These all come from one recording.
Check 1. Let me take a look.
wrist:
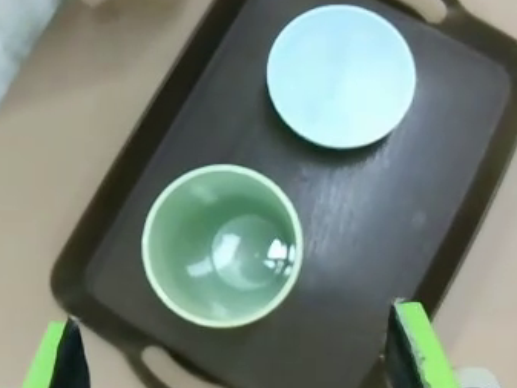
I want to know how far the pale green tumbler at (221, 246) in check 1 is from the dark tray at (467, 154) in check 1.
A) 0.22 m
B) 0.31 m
A
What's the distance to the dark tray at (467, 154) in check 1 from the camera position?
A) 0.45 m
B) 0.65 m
A
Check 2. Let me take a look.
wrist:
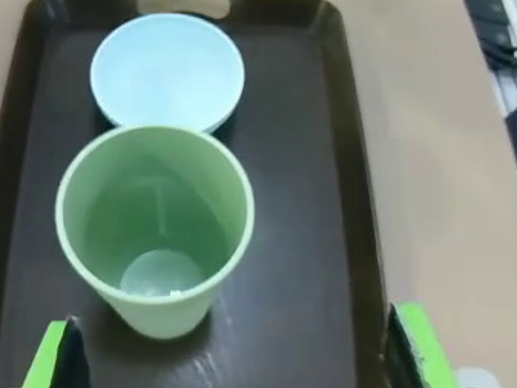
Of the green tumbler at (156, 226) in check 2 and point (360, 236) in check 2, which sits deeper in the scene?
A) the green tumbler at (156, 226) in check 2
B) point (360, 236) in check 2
B
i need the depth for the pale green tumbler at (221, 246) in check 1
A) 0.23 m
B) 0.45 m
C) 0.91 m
B
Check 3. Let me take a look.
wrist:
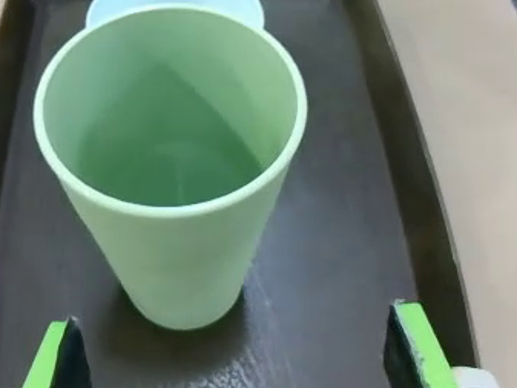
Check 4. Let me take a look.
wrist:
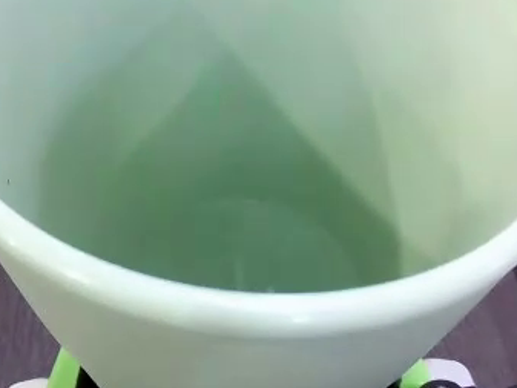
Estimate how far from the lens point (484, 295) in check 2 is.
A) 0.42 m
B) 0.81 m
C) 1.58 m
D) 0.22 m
A
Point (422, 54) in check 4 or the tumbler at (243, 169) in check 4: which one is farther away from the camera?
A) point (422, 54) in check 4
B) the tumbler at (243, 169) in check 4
B
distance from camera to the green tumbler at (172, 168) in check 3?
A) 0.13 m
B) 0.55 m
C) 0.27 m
C
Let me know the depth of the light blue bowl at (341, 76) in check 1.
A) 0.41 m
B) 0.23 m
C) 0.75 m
A
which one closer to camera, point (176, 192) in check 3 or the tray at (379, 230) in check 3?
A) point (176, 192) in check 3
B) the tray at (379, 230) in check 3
A
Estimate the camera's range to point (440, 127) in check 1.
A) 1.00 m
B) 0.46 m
B
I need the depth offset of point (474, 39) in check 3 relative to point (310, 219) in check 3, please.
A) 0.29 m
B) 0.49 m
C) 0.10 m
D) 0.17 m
C
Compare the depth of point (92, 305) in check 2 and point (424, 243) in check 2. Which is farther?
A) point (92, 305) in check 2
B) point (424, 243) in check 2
B
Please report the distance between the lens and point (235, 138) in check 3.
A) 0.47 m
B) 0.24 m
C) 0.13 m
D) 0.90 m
B
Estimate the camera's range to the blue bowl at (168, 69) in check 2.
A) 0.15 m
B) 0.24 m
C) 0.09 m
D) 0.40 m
D
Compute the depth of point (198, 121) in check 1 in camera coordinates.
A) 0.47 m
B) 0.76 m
A
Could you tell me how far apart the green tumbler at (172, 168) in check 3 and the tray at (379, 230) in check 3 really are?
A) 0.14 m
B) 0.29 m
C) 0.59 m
A
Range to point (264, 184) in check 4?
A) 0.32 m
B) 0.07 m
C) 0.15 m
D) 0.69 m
C
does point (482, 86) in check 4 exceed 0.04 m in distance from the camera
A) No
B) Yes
B
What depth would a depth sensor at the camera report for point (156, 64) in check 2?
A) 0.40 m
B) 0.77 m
A
